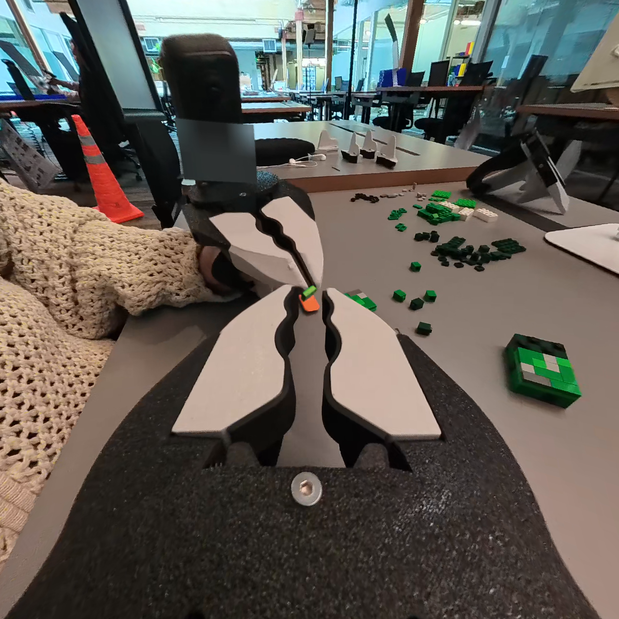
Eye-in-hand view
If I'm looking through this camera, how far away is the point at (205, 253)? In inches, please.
9.3 inches
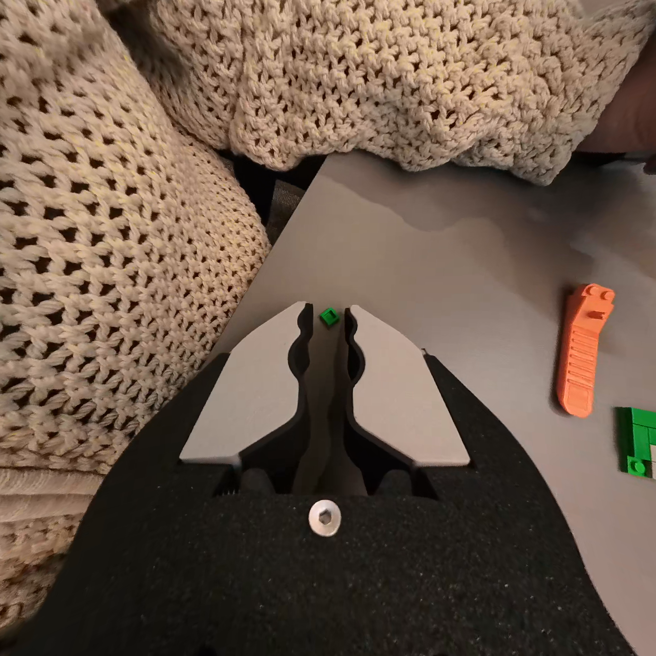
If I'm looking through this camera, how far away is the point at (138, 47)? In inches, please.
6.7 inches
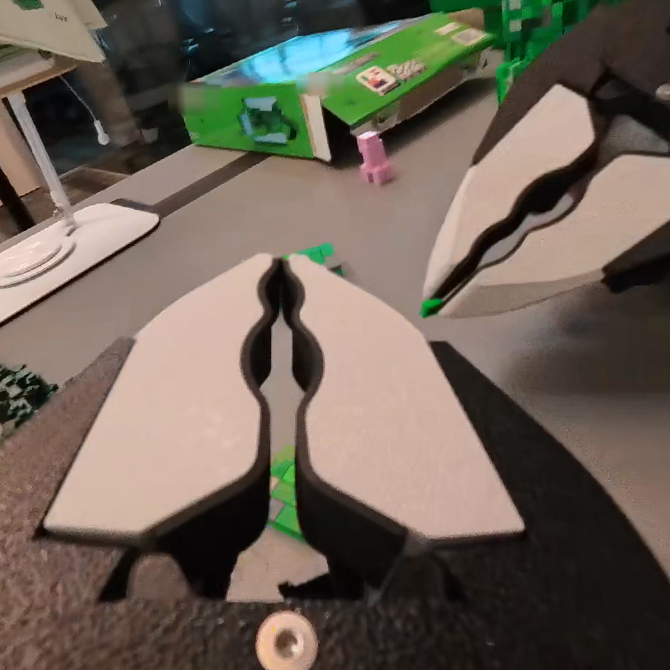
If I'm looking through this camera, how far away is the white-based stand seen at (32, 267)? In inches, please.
17.0 inches
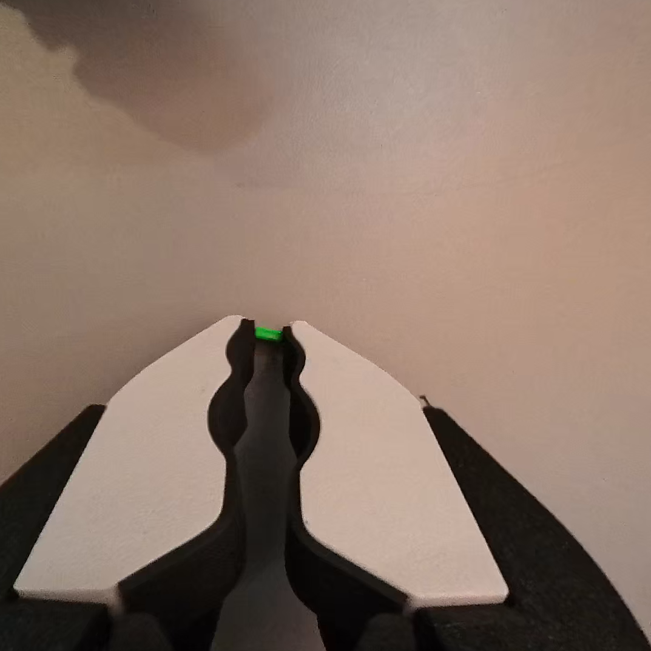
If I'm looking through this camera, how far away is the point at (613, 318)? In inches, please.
6.3 inches
